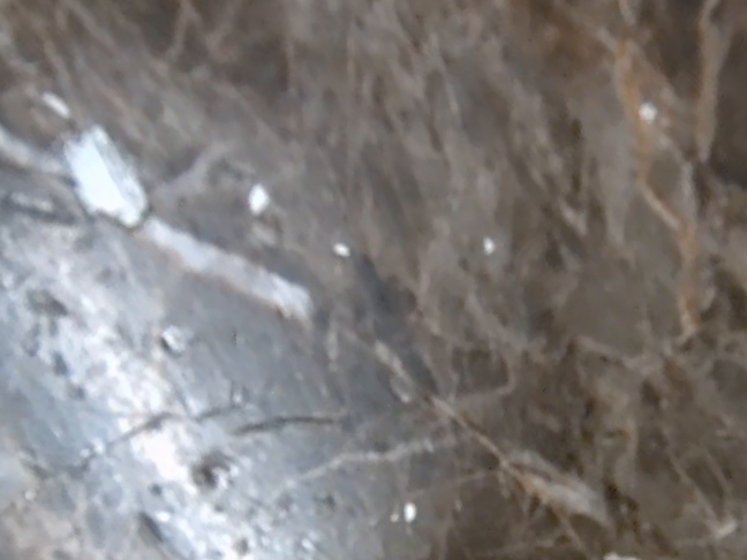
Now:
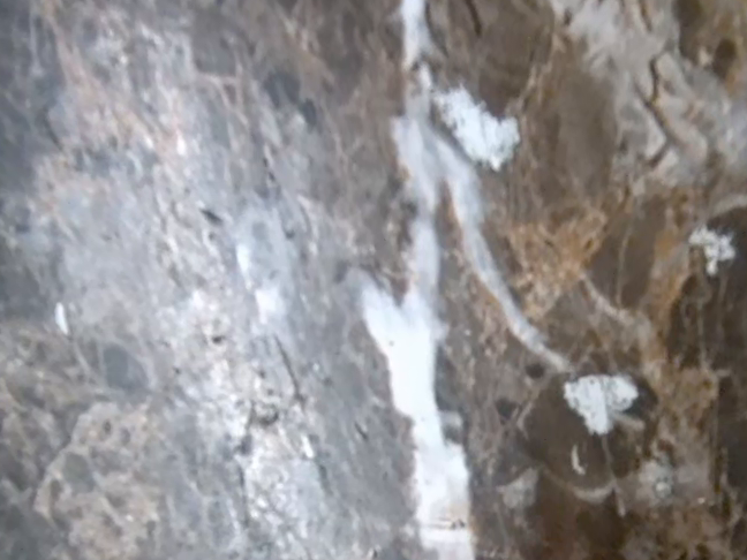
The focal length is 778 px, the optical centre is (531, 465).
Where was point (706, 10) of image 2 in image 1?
out of view
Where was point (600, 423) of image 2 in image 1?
out of view
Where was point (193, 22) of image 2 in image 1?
out of view
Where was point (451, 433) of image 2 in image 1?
out of view
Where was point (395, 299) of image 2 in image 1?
out of view
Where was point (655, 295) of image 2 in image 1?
out of view
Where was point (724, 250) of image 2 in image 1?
out of view
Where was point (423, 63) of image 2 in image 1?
out of view
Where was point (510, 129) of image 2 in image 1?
out of view
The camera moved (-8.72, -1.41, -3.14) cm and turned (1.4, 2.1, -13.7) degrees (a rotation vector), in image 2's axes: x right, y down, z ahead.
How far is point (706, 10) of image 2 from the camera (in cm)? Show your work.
In image 1: out of view, so can't triangulate
Depth ≈ 10.2 cm
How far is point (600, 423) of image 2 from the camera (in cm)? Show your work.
In image 1: out of view, so can't triangulate
Depth ≈ 11.7 cm
